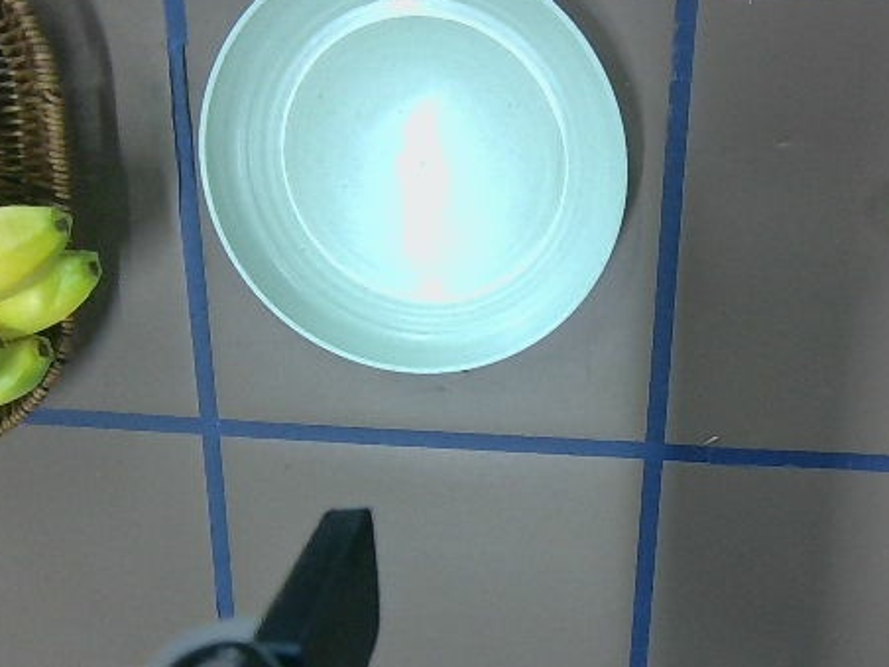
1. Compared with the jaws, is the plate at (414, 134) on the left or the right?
left
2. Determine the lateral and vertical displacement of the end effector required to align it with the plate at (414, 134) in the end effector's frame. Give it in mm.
left: 98, up: 58
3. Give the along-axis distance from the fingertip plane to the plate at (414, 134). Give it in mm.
290
